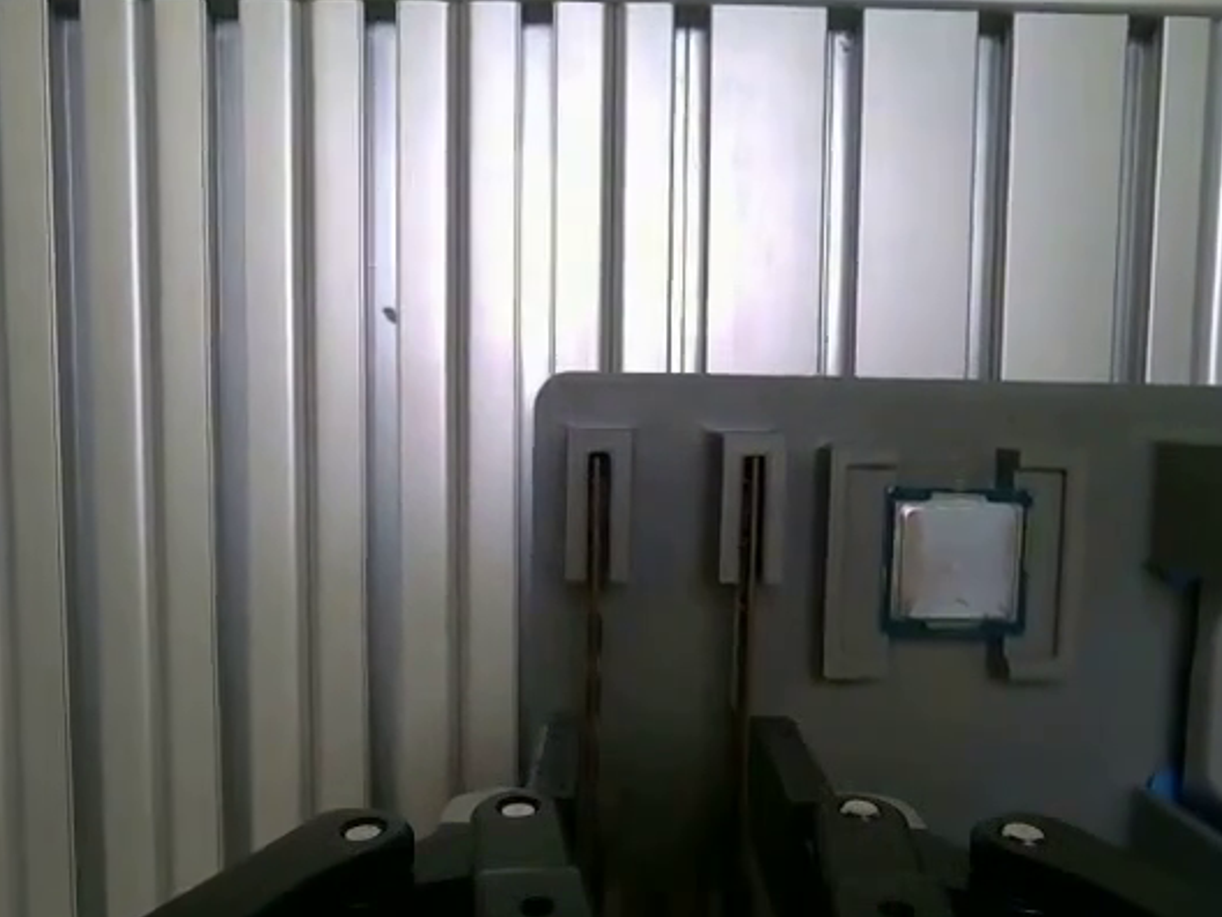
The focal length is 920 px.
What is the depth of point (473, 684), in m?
0.243
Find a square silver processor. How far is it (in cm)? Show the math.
Position in the image: (957, 540)
Edge pixels: (953, 625), (959, 493)
Size in pixels = sqrt((959 - 953)^2 + (625 - 493)^2) = 132 px
True size ≈ 3.3 cm
Distance = focal length * true size / size in pixels = 920 * 3.3 / 132 = 23.0 cm
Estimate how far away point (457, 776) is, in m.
0.244
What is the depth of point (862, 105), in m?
0.234
